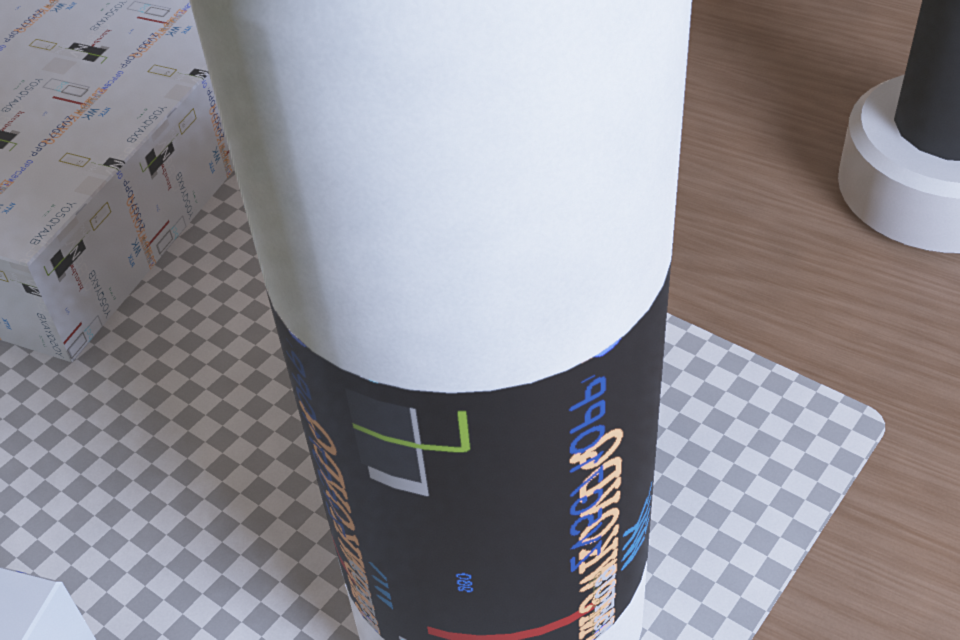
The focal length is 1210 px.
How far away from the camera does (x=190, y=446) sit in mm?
422

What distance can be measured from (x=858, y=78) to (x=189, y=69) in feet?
0.965

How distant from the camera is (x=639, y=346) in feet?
0.809

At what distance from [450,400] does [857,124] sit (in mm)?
297

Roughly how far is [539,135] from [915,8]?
17.92 inches

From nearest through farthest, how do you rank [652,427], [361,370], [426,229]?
[426,229], [361,370], [652,427]

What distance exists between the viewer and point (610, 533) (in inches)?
11.28

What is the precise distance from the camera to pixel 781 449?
406 millimetres

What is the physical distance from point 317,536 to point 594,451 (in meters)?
0.163

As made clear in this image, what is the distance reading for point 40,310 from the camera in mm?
433

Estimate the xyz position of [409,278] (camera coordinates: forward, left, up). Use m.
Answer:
(0.209, 0.012, 0.007)

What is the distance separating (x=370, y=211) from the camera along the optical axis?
19.9 centimetres

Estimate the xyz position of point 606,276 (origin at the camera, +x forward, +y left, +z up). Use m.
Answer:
(0.221, -0.023, 0.008)

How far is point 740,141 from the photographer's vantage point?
51.9cm

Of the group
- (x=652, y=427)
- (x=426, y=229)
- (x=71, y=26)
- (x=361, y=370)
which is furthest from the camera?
(x=71, y=26)

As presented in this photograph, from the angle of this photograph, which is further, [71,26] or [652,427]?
[71,26]

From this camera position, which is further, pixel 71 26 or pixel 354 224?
pixel 71 26

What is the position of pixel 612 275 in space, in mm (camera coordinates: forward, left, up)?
(222, -24, 8)

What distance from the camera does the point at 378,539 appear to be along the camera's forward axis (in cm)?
28.0

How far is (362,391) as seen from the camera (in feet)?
0.780

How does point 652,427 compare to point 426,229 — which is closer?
point 426,229

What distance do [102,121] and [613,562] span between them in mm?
283

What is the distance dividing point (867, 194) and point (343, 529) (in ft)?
0.886
